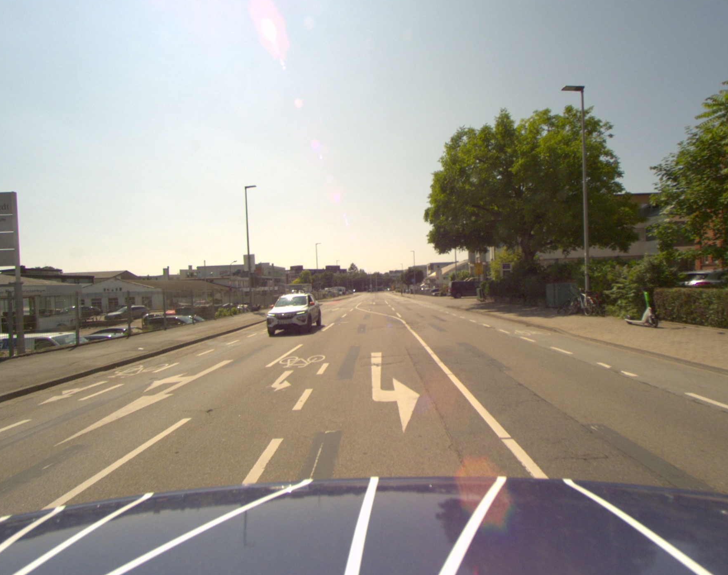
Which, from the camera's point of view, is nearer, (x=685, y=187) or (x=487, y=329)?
(x=685, y=187)

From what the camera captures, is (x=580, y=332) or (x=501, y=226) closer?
(x=580, y=332)

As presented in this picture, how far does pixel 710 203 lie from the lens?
1011 cm

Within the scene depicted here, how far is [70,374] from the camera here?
337 inches

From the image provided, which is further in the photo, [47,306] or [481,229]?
[481,229]

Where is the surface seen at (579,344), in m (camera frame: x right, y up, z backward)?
(6.02, -1.57, -10.22)

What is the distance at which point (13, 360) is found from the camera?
9991 millimetres

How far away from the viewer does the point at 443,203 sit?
22.5 metres

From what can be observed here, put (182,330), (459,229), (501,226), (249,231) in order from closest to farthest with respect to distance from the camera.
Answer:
(182,330)
(501,226)
(459,229)
(249,231)

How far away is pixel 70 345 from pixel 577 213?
912 inches

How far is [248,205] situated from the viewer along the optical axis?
2776cm

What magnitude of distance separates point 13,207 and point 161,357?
5655 mm

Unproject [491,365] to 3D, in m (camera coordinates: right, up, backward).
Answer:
(2.67, -1.63, -7.72)

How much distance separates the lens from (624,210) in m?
20.3

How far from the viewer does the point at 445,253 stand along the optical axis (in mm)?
25614

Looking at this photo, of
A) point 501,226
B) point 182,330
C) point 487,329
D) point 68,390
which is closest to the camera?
point 68,390

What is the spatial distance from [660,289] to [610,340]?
3.33m

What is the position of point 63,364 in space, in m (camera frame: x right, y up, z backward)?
(-7.40, -1.91, -9.54)

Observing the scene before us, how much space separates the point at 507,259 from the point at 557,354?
32.7 m

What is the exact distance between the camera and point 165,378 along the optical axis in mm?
8110

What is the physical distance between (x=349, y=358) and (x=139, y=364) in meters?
5.63

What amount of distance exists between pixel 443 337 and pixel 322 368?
5.35 metres

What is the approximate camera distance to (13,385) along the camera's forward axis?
761 cm
